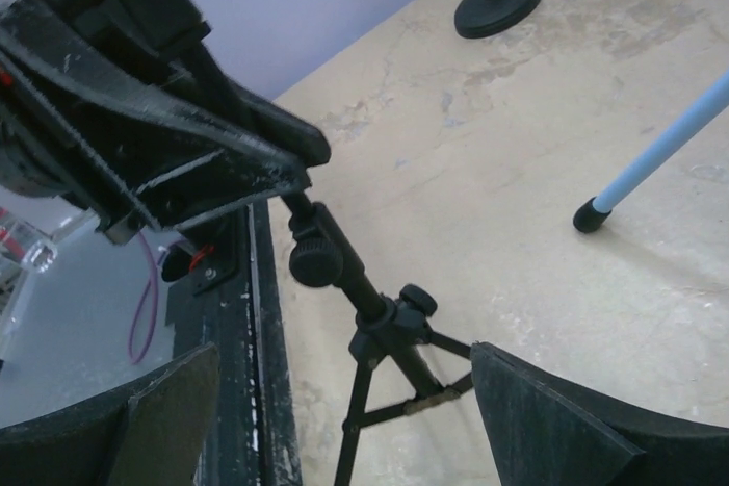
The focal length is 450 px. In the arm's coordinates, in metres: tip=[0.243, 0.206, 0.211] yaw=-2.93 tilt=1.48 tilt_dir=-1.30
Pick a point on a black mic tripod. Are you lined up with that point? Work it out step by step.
Black mic tripod: at (326, 264)
Where the gripper would land if lowered straight down: below the image
Gap right in the image ~ -0.011 m
Gap up in the image ~ 0.045 m
Image right, in the arm's axes = (cos(yaw), sin(yaw)) = (cos(-2.93), sin(-2.93)) = (-0.978, -0.210)
Image up, in the arm's axes = (-sin(yaw), cos(yaw)) = (0.210, -0.978)
Move = gap right * image right + gap up * image up = -0.011 * (-0.978, -0.210) + 0.045 * (0.210, -0.978) = (0.020, -0.042) m
New position = tip + move = (0.243, 0.206) + (0.020, -0.042) = (0.263, 0.164) m
Distance to move = sqrt(0.020**2 + (-0.042)**2) = 0.047 m
Lined up (within 0.02 m)? 0.047 >= 0.02, so no
